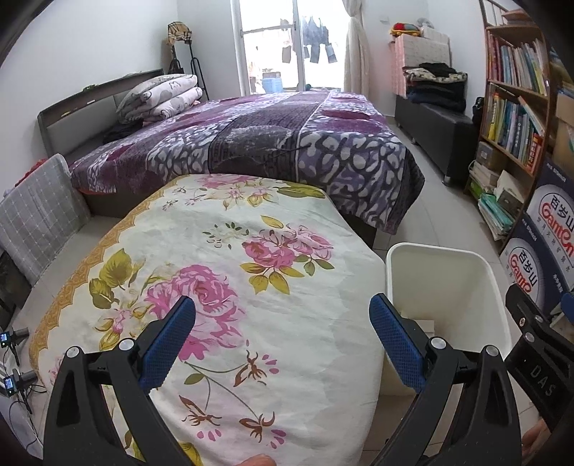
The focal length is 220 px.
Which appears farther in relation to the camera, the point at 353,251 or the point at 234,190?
the point at 234,190

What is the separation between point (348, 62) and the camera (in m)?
1.654

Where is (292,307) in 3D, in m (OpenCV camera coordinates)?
(0.012, 0.089, 0.273)

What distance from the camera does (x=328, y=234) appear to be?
385mm

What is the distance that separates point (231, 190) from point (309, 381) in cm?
42.4

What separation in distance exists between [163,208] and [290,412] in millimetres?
484

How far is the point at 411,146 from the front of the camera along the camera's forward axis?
57.63 inches

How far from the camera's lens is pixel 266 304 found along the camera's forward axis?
0.915 feet

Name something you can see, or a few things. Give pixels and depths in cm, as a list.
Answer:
- floral-covered table (222,286): 30.4 cm
- purple blanket (273,143): 53.4 cm

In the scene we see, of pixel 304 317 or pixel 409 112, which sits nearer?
pixel 304 317

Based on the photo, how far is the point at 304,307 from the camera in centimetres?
27.2

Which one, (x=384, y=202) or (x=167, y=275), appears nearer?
(x=167, y=275)

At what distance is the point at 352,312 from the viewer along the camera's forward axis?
25.8 cm

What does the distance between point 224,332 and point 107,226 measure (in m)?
1.144

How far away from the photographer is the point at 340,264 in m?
0.318

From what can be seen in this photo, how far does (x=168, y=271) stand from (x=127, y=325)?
11.7 centimetres

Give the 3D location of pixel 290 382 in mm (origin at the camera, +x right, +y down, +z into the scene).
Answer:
(8, 155, 200)

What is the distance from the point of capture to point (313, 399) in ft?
0.602
